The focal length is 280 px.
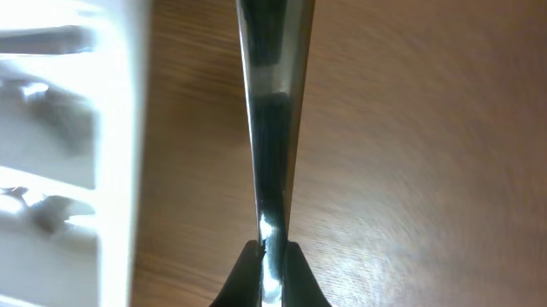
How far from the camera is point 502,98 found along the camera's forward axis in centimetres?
17.0

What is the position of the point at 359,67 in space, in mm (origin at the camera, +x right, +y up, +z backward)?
(53, 53, -172)

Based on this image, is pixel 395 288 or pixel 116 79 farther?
pixel 395 288

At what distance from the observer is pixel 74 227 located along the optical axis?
22.6cm

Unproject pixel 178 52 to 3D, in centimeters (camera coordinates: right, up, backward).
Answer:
(-6.1, 6.5, -17.9)

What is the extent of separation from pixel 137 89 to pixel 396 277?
23.3cm

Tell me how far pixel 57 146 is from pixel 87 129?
29mm

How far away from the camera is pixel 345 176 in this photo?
194mm

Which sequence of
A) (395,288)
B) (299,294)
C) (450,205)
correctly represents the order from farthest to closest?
(395,288) → (450,205) → (299,294)

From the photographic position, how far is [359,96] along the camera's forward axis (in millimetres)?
177

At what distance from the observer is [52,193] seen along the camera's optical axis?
0.22 metres

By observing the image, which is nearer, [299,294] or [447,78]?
[299,294]

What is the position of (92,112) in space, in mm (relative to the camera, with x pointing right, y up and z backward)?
(-127, 29, -194)

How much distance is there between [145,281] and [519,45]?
1.028ft

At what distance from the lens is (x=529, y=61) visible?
0.16 m

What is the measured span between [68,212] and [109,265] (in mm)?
56

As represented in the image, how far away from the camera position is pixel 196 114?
190 mm

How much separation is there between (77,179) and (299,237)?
0.573 feet

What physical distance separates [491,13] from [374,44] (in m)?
0.06

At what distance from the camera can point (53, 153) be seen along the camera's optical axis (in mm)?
206

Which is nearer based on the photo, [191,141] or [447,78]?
[447,78]

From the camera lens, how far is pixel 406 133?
0.18 meters

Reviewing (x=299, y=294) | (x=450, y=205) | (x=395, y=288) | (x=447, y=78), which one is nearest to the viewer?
(x=299, y=294)
